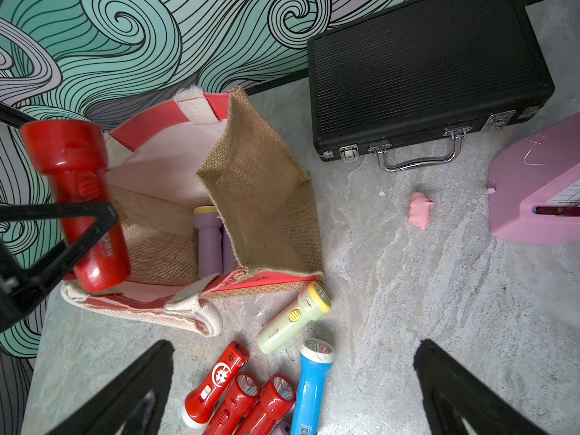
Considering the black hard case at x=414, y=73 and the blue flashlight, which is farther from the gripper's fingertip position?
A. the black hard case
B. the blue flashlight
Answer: A.
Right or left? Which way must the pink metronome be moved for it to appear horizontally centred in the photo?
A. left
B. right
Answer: A.
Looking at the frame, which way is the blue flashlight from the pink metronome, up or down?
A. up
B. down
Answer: B.
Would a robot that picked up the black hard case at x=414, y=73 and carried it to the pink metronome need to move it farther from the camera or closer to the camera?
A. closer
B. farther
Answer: A.
